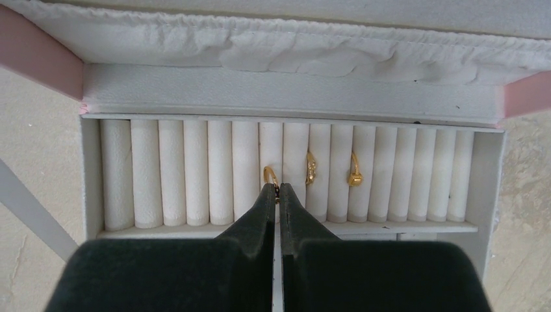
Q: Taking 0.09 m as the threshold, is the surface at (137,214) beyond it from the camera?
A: yes
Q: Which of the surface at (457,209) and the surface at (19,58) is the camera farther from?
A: the surface at (457,209)
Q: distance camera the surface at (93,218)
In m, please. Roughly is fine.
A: approx. 0.14 m
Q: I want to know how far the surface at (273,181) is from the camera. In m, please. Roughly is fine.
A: approx. 0.16 m
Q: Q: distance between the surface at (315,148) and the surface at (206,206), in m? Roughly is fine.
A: approx. 0.07 m
